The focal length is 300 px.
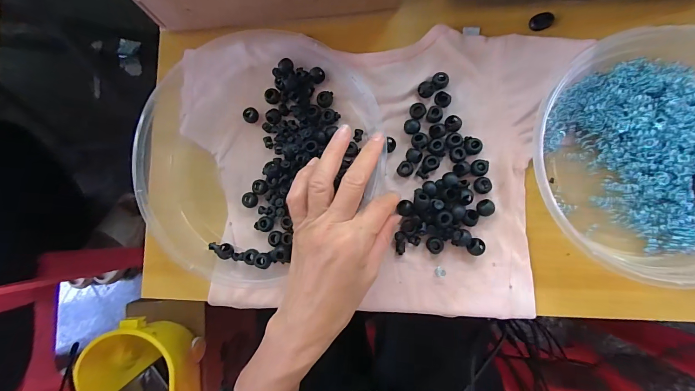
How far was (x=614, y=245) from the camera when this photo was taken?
271mm

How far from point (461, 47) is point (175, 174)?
32.0 cm

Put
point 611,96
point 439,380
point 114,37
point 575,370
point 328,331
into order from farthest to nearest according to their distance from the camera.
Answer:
point 114,37 → point 575,370 → point 439,380 → point 611,96 → point 328,331

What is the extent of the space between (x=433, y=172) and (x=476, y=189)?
42 millimetres

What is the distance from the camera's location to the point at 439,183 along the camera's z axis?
0.284 m

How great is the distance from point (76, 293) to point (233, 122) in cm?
100.5

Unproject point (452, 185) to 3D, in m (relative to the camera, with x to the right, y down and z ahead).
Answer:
(0.096, -0.009, 0.277)

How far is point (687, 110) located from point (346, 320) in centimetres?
32.8

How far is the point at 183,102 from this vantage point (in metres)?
0.330

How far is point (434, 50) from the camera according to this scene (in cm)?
29.6

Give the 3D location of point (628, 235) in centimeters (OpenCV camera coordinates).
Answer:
(24.6, 3.5, 26.7)

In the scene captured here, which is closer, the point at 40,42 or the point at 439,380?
the point at 439,380

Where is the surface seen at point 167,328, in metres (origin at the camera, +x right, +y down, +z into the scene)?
(-0.294, 0.217, 0.496)

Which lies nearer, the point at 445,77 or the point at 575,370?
the point at 445,77

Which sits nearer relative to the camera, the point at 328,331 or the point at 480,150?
the point at 328,331

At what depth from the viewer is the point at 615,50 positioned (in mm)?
262

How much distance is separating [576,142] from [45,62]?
112.5 centimetres

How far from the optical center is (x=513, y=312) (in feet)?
0.899

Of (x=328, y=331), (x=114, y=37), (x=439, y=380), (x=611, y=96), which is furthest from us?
(x=114, y=37)

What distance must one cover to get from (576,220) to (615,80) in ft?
0.415

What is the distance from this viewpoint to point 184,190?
0.319 metres

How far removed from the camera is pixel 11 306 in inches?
19.62

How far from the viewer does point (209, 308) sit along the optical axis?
1.868 feet
